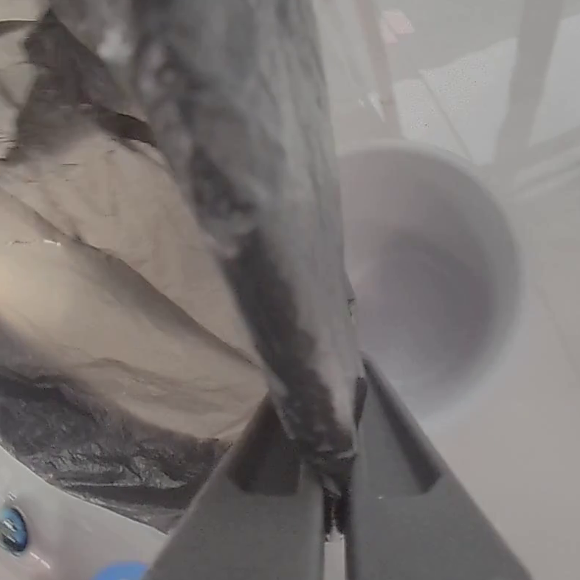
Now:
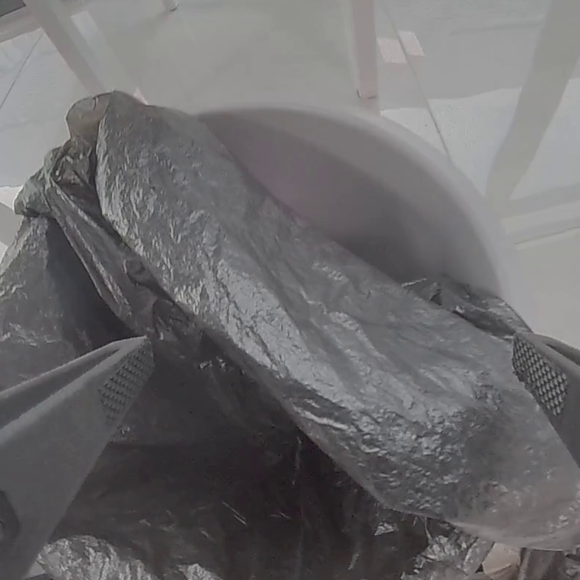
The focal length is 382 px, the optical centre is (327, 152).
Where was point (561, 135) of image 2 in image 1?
[544, 104]
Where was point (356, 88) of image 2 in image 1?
[376, 97]
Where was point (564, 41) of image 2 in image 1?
[538, 21]
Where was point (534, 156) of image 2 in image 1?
[525, 124]
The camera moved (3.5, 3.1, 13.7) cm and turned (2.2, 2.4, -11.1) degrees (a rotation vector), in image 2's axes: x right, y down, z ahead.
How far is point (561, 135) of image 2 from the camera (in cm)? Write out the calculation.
Match in image 1: (544, 104)
Lens distortion: too large to triangulate
Estimated depth ~ 43.2 cm
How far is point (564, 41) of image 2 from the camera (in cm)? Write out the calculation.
Match in image 1: (538, 21)
Lens distortion: too large to triangulate
Estimated depth ~ 53.4 cm
